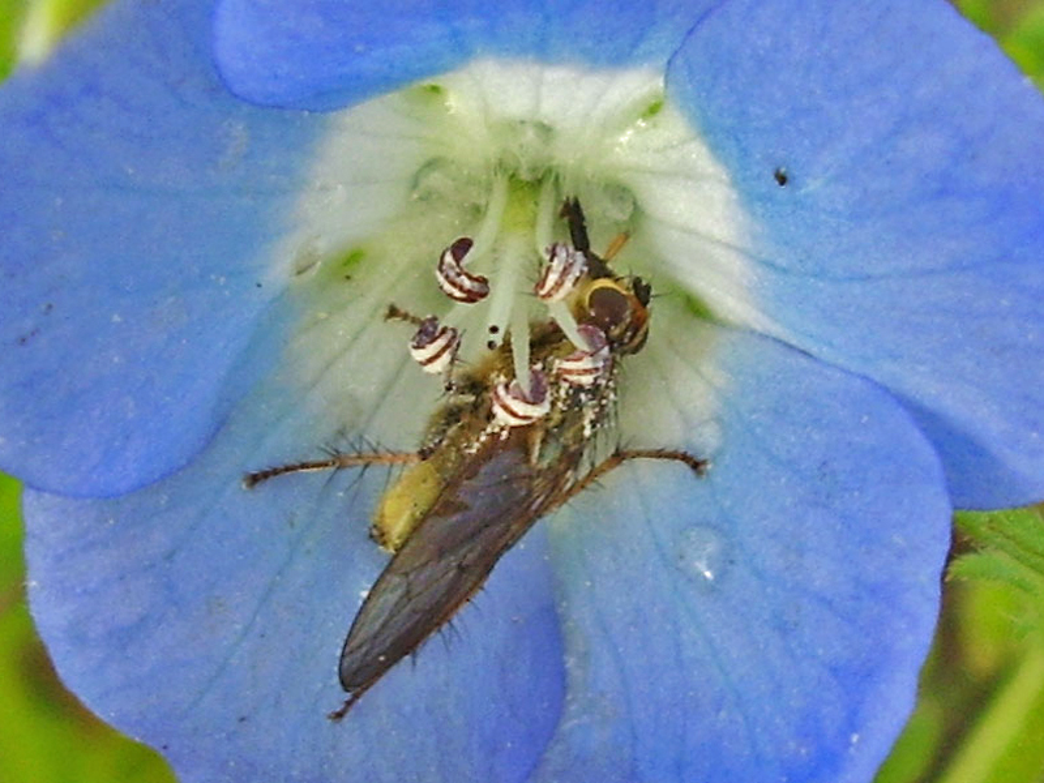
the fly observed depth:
6.0 cm
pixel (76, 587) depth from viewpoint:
6.1 cm
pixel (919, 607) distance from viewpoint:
5.7 cm
